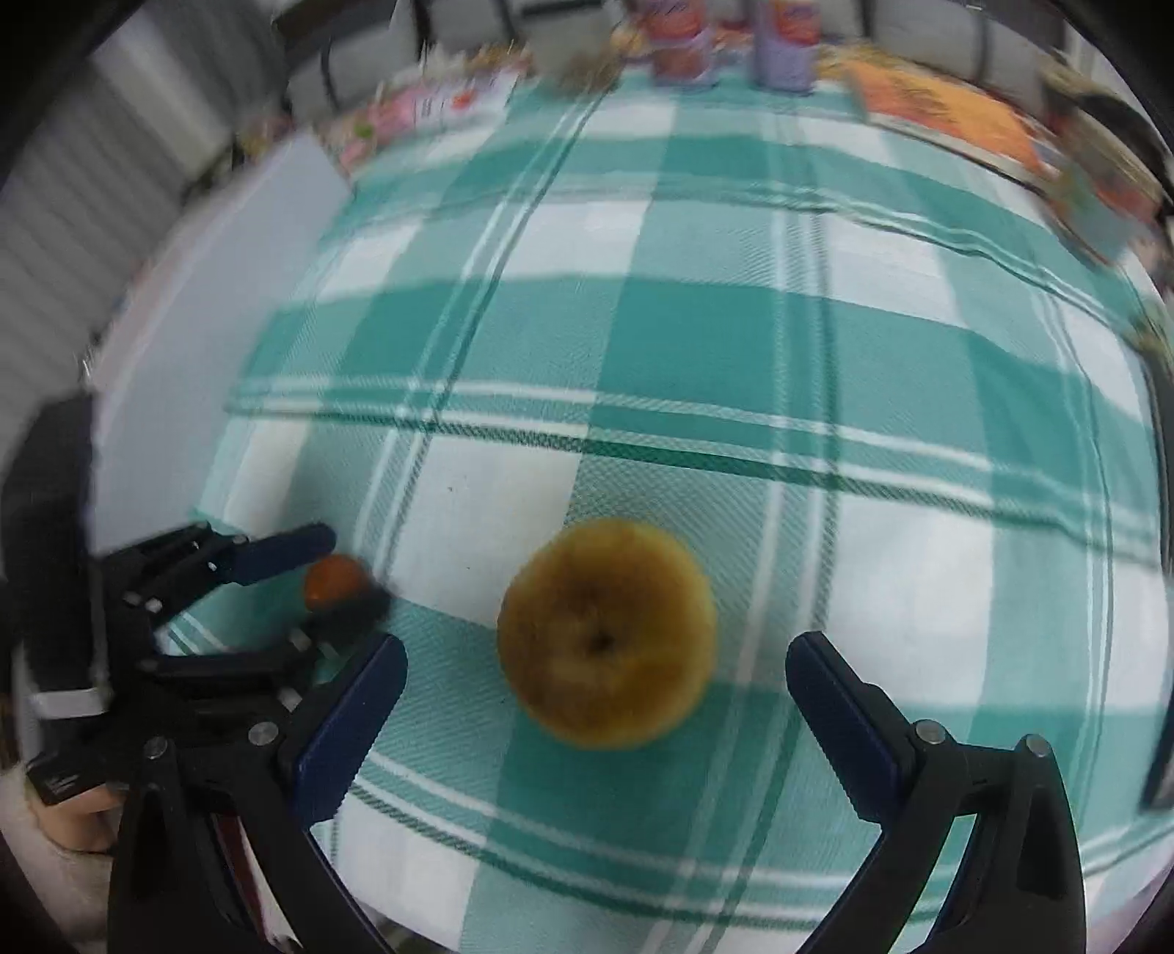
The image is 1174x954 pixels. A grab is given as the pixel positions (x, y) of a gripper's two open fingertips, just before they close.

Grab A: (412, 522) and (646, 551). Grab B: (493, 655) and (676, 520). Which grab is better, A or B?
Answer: B

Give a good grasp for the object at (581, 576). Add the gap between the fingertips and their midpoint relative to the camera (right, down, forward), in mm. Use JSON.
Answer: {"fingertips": [[590, 762], [632, 509]], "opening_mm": 82, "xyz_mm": [6, 41, 136]}

